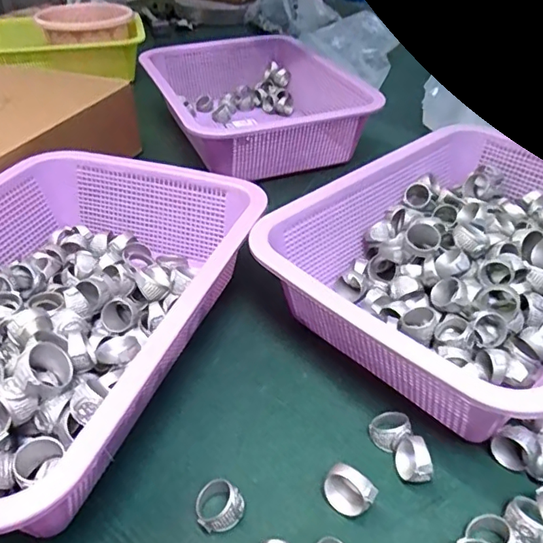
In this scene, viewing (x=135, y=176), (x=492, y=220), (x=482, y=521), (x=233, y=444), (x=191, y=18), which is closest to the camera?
(x=482, y=521)

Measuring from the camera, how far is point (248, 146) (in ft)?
1.779

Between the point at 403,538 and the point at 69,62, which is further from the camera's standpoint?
the point at 69,62

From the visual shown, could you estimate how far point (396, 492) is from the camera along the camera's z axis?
0.302m

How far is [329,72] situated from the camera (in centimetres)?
68.0

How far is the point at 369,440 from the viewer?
1.080ft

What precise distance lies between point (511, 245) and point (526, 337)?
0.074 meters

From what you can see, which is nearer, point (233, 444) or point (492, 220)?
point (233, 444)

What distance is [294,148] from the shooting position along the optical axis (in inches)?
22.53

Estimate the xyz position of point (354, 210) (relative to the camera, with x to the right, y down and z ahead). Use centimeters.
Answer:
(7.0, -5.1, 43.9)

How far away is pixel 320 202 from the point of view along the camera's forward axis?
1.344 feet

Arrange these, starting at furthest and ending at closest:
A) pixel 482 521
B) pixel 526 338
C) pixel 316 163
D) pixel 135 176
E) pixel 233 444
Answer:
pixel 316 163, pixel 135 176, pixel 526 338, pixel 233 444, pixel 482 521

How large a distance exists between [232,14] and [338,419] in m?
1.006

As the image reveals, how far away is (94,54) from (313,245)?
0.566 metres

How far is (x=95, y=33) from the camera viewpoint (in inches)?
31.58

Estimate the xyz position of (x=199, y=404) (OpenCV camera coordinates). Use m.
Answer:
(-0.048, 0.089, 0.350)

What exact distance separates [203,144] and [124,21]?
0.419m

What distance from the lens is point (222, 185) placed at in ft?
1.425

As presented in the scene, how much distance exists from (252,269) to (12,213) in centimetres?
21.0

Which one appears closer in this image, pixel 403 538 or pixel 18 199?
pixel 403 538

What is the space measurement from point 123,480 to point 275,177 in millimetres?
377

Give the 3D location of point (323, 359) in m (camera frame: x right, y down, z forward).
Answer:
(0.038, 0.065, 0.384)

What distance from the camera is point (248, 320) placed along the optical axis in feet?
1.373
